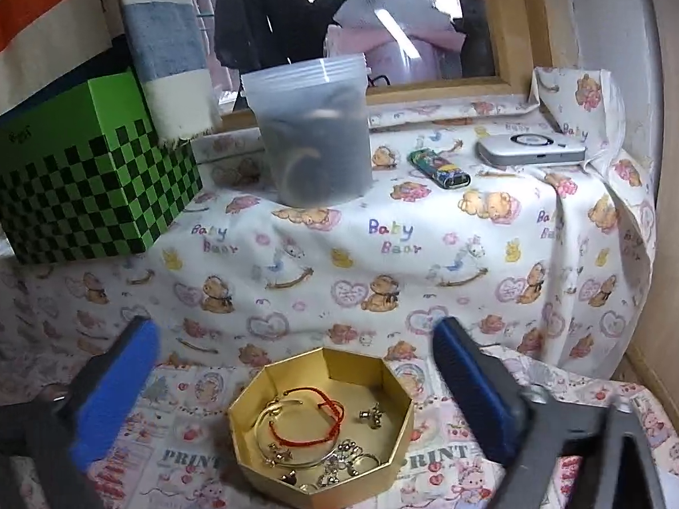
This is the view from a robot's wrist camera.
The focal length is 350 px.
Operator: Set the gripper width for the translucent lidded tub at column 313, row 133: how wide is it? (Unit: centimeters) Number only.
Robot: 7.7
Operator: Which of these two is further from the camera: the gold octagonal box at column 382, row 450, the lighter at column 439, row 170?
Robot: lighter
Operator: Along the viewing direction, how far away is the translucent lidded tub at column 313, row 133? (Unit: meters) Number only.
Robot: 0.231
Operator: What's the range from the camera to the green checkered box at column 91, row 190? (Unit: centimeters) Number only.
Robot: 22.3
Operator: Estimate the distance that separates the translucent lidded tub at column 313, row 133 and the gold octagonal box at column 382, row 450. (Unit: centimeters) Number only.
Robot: 22.4
